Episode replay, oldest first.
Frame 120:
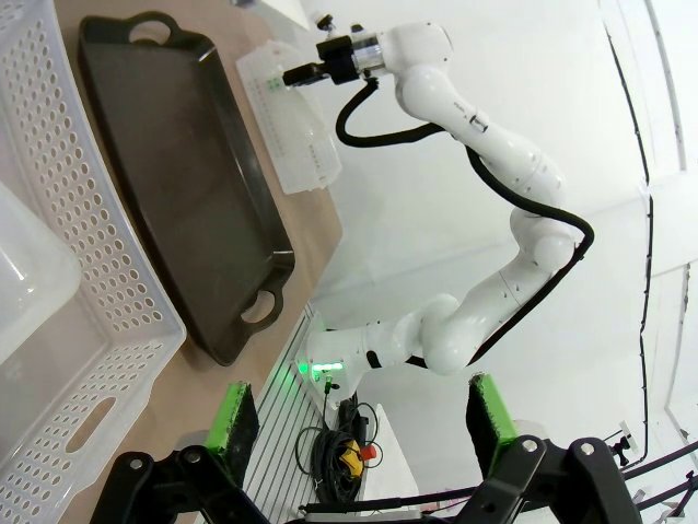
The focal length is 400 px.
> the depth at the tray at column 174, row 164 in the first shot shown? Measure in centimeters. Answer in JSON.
{"estimate_cm": 42}
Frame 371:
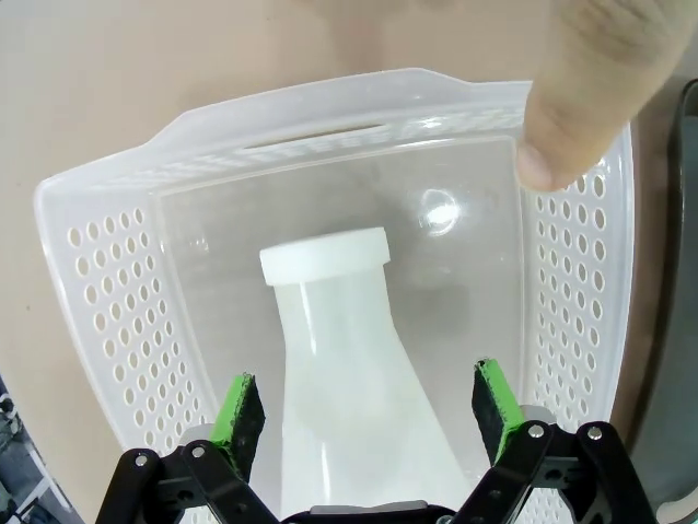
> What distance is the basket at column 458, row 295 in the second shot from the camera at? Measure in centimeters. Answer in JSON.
{"estimate_cm": 19}
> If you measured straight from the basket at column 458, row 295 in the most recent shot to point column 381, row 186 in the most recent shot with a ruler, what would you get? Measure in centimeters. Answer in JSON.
{"estimate_cm": 7}
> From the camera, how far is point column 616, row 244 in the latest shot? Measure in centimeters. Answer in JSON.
{"estimate_cm": 12}
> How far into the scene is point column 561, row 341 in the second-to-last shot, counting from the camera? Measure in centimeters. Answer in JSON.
{"estimate_cm": 190}
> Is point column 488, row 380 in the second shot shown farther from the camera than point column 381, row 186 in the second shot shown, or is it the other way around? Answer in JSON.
{"estimate": "point column 381, row 186 in the second shot shown"}
